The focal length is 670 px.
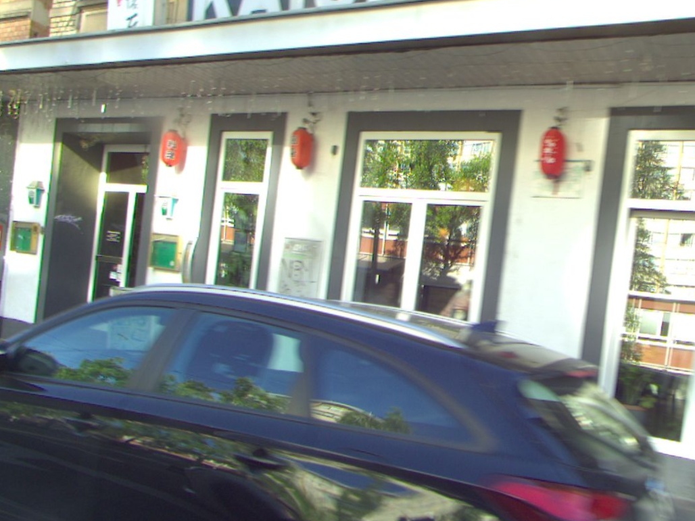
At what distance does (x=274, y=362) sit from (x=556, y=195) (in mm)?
4411

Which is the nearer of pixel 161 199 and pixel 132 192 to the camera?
pixel 161 199

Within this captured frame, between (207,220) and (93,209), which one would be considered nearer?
(207,220)

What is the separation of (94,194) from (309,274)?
5.04m

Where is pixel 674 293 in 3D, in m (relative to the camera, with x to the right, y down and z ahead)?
(5.32, 0.50, 10.21)

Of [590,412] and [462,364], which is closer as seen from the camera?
[462,364]

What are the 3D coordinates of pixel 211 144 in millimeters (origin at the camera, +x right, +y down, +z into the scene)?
(-1688, -1411, 9105)

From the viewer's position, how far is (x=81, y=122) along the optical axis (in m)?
10.7

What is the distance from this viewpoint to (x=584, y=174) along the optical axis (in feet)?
20.2

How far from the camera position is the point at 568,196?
20.5 feet

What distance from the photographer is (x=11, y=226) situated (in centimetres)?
1149

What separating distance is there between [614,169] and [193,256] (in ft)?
18.0

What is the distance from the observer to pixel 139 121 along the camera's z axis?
996cm

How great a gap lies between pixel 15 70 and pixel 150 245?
2.62m

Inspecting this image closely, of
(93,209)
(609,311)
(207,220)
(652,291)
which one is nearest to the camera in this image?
(609,311)

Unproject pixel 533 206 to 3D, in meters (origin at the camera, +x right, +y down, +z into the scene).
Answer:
(1.85, -0.52, 6.47)

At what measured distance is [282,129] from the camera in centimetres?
845

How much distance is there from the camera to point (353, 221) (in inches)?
304

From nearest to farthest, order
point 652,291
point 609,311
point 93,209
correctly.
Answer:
1. point 609,311
2. point 652,291
3. point 93,209

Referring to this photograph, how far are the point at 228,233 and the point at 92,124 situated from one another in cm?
289

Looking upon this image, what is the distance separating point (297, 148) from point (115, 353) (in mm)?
5163

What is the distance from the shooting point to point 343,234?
7718 millimetres

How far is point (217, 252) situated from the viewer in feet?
29.3
